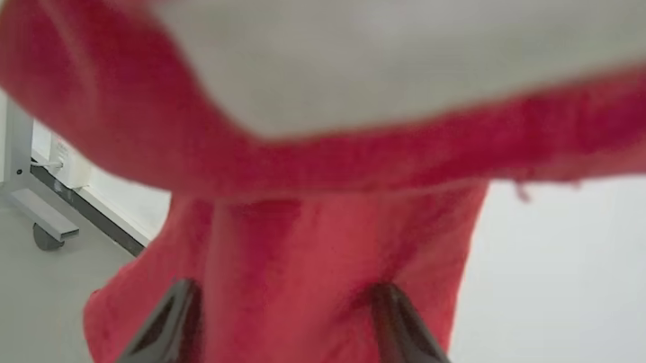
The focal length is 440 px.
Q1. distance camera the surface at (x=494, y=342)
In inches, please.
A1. Approximately 23.4 in.

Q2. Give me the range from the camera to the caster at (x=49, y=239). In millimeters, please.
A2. Approximately 814 mm.

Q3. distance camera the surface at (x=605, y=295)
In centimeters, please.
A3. Approximately 53.1 cm.

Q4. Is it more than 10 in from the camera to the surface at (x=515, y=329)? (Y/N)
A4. Y.

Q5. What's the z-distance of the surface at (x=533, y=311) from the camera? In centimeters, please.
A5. Approximately 56.9 cm.

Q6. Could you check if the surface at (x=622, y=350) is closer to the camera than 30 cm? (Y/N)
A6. N.

